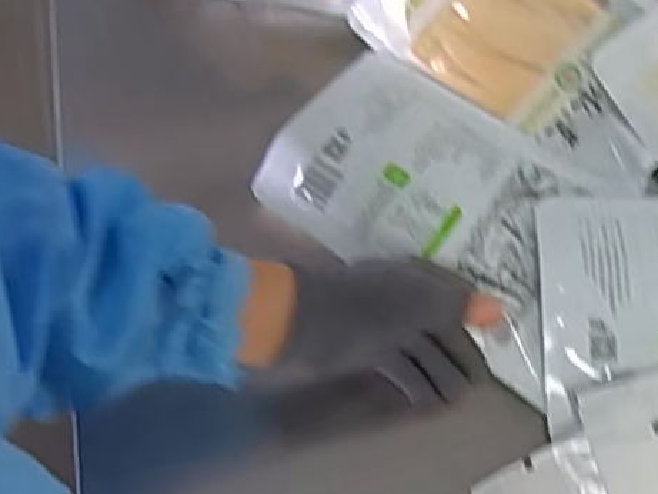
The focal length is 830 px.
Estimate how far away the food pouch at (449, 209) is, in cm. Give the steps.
Edge pixels: (251, 182), (545, 402)
Actual size ≈ 25.4 cm
Apparent size = √((545 - 251)² + (402 - 182)²) = 367 px
Depth = focal length × actual size / apparent size = 830 × 25.4 / 367 = 57.4 cm
